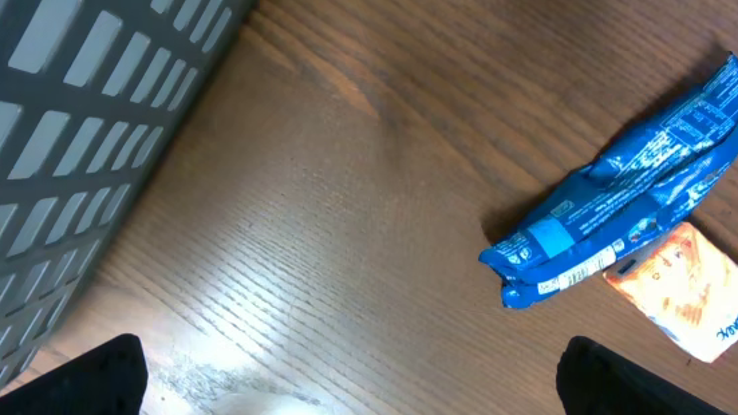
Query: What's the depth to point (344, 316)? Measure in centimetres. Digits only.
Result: 28.9
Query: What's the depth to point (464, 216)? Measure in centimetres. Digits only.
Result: 28.6
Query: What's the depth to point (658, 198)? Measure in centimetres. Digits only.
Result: 26.1
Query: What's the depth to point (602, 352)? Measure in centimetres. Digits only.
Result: 8.4
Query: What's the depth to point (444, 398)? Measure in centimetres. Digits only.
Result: 29.4
